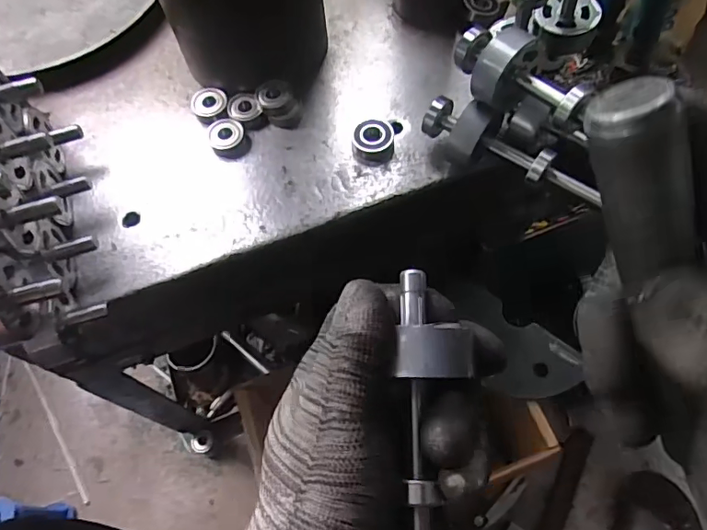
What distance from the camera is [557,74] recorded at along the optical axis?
0.564 metres

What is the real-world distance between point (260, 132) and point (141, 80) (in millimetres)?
132

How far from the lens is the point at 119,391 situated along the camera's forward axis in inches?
20.65

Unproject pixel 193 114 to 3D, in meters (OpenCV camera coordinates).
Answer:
(-0.137, -0.129, 0.451)

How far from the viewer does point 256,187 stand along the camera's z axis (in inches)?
16.54

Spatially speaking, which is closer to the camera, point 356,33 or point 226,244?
point 226,244

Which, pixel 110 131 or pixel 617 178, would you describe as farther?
pixel 110 131

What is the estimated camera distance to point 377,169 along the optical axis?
1.391 feet

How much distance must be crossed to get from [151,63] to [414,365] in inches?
16.32

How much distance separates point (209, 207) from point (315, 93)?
0.459ft

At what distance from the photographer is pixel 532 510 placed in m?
0.705

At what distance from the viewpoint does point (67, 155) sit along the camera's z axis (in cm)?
44.6

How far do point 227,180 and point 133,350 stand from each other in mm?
174

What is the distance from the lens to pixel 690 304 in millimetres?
129

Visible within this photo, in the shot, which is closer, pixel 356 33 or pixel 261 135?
pixel 261 135

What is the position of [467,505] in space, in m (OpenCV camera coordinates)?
(0.154, 0.325, 0.711)

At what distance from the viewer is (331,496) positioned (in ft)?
0.607

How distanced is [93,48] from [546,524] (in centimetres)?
76.3

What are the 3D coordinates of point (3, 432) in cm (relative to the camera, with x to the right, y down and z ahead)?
(-52.4, 25.1, 78.7)

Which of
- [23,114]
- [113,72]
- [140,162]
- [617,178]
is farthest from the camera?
[113,72]

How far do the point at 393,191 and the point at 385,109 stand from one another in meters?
0.082

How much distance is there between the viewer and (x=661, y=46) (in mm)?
580

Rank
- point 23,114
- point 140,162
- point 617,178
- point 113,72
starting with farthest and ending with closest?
1. point 113,72
2. point 140,162
3. point 23,114
4. point 617,178
